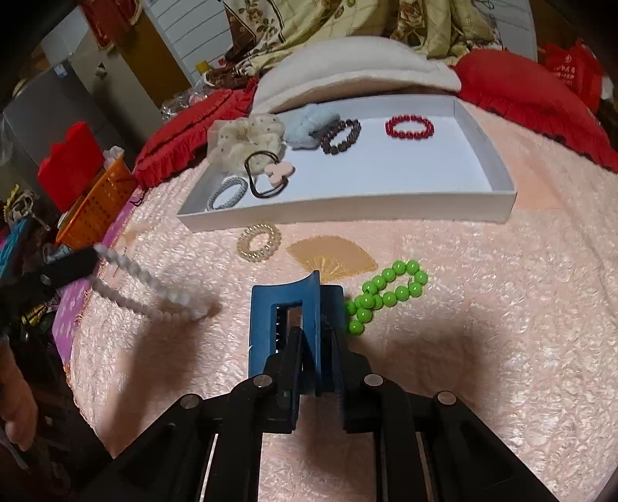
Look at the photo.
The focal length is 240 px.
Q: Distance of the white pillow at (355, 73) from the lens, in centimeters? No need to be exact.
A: About 27 cm from the camera.
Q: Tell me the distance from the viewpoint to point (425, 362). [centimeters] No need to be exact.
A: I'd estimate 12 cm.
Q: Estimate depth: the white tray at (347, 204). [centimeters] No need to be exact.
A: About 17 cm.
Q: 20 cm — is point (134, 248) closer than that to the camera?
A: no
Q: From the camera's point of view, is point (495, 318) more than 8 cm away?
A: yes
